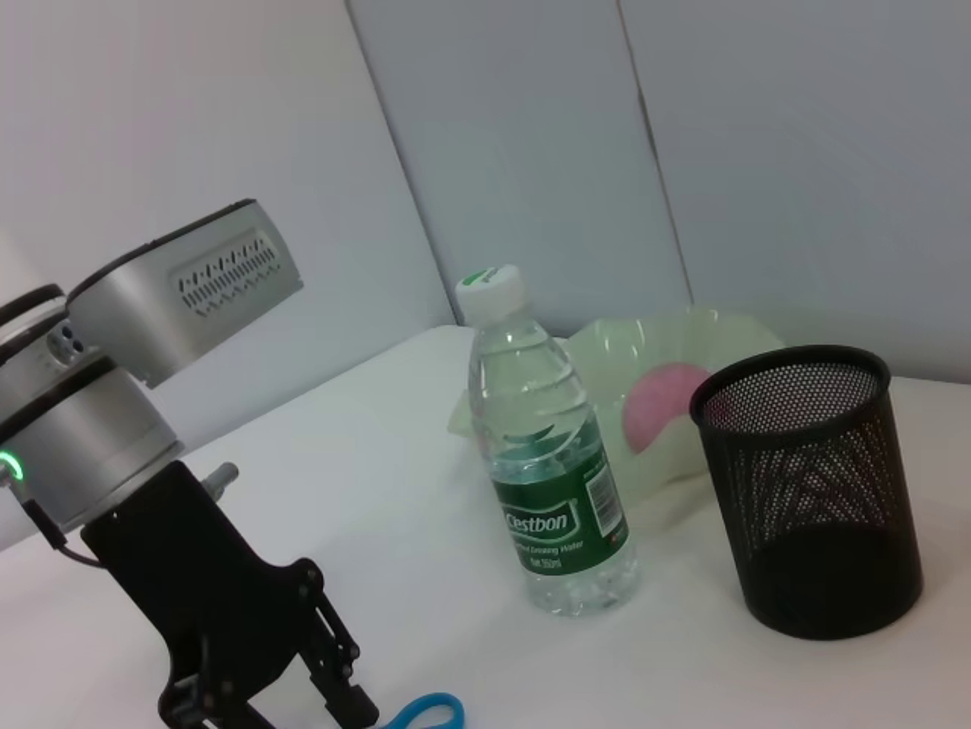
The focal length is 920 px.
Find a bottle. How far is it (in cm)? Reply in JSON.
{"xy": [549, 471], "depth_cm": 43.6}
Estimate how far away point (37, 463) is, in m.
0.327
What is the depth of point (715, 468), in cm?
39.5
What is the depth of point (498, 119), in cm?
82.2
